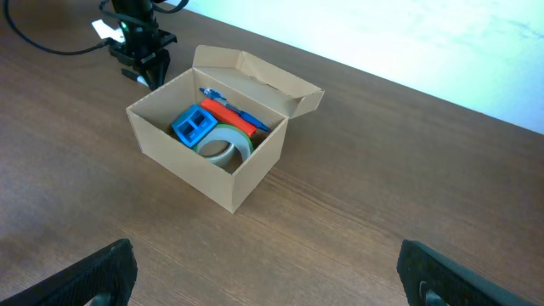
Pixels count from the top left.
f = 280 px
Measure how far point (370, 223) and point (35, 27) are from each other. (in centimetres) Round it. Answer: 86 cm.
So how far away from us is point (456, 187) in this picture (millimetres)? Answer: 496 mm.
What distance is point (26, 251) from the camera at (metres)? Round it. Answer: 0.35 m.
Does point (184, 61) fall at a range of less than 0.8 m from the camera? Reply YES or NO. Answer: YES.
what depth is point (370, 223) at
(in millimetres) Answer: 432 mm.
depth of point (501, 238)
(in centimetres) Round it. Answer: 44 cm.
